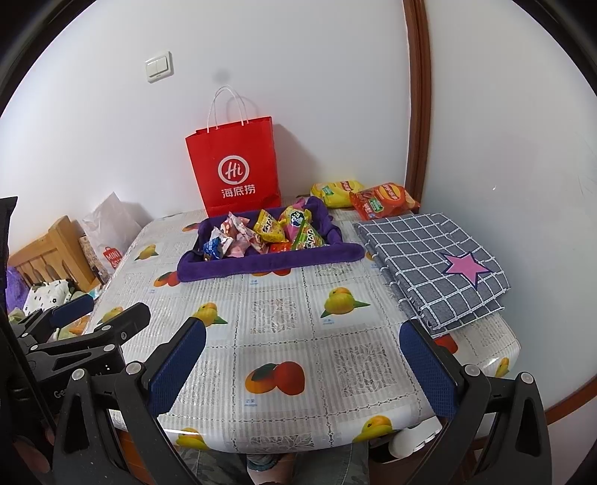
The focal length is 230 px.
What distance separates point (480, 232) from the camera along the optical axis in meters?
0.481

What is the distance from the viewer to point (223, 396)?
0.262 m

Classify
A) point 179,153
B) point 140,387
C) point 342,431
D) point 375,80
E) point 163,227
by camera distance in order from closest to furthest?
point 140,387, point 342,431, point 375,80, point 179,153, point 163,227

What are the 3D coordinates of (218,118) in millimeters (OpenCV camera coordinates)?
(-249, -404, 565)

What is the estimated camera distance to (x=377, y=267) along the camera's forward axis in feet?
1.477

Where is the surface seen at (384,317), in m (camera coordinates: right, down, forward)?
(0.133, 0.103, 0.350)

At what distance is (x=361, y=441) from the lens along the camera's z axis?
22.1cm

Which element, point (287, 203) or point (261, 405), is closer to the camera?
point (261, 405)

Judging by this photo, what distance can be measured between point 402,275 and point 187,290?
0.422 metres

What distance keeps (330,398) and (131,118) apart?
893mm

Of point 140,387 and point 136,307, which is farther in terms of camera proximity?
point 136,307

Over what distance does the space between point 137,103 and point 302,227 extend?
0.669m

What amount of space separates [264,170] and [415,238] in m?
0.418

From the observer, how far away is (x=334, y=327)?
346 millimetres

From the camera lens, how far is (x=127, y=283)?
0.457m

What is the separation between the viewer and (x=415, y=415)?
21.9 cm

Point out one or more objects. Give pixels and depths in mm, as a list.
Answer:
- yellow chip bag (335,193): 646 mm
- orange-red chip bag (382,199): 593 mm
- pink star (466,267): 379 mm
- purple cloth tray (268,261): 454 mm
- red paper bag (235,167): 558 mm

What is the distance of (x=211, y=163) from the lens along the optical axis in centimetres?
53.9
